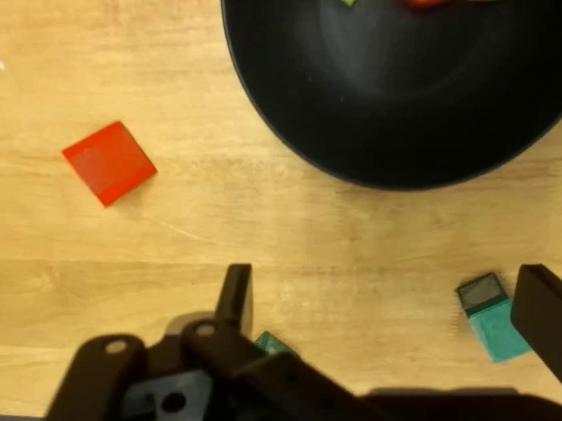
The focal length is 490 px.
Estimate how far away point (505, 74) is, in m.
0.257
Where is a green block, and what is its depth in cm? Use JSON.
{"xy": [503, 342], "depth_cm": 29.9}
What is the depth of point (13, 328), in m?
0.383
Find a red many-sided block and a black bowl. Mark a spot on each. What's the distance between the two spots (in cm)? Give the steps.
Red many-sided block: at (108, 160), depth: about 29.7 cm
Black bowl: at (406, 97), depth: about 28.1 cm
Gap across the image: about 18.1 cm
Depth gap = 29.7 - 28.1 = 1.6 cm
Total distance = sqrt(gap across the image^2 + depth gap^2) = sqrt(18.1^2 + 1.6^2) = 18.2 cm
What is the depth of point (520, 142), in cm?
22.5
